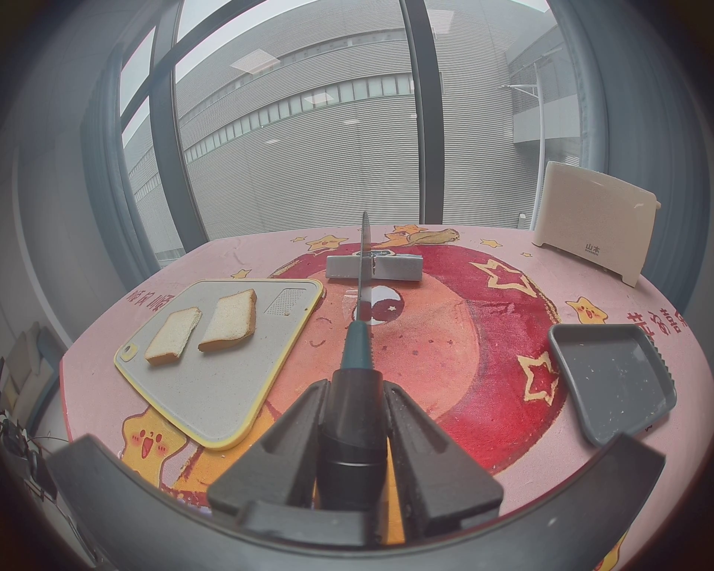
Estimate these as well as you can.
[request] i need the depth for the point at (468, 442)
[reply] 3.2 in
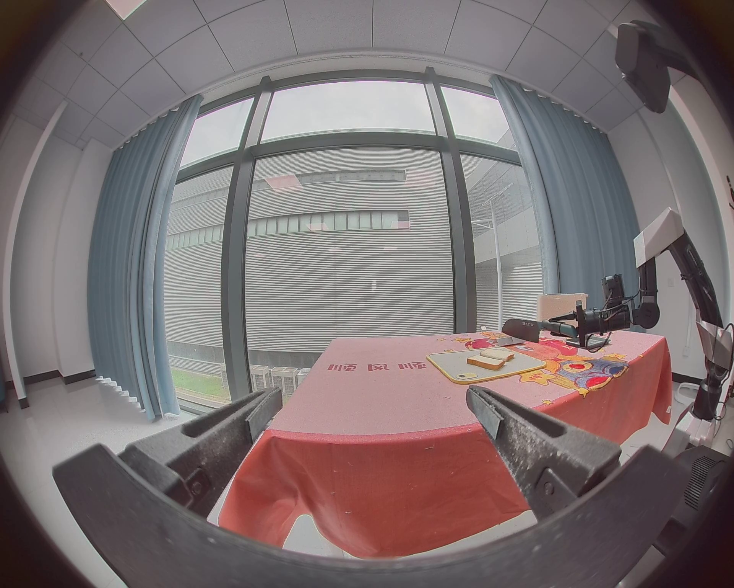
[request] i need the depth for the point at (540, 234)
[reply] 39.5 in
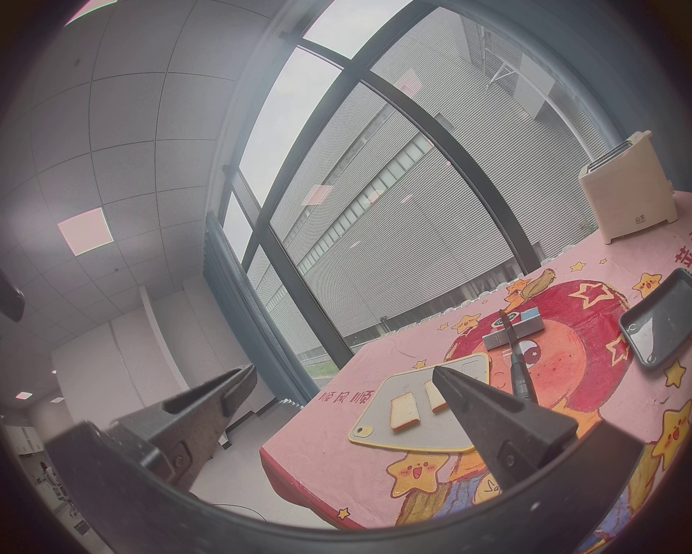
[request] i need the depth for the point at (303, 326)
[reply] 70.7 in
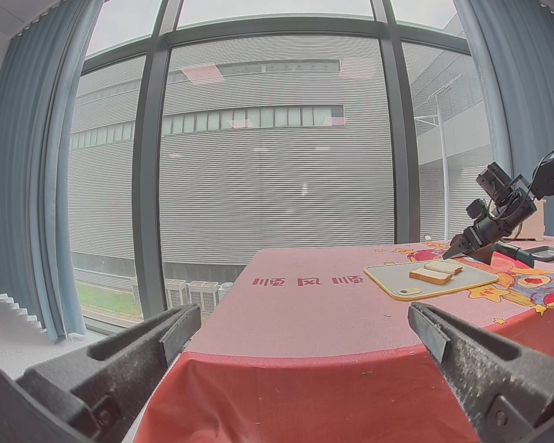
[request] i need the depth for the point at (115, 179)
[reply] 47.4 in
